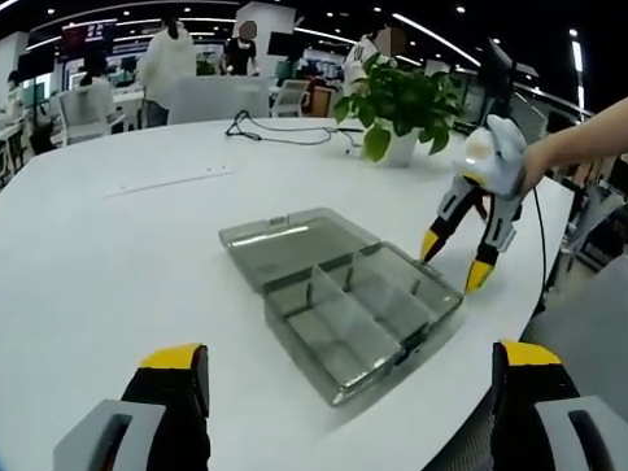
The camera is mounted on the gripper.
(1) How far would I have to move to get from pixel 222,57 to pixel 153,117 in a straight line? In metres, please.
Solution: 2.069
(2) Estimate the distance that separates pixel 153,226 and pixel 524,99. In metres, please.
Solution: 6.072
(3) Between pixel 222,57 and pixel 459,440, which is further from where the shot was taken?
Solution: pixel 222,57
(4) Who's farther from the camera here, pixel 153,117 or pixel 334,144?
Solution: pixel 153,117
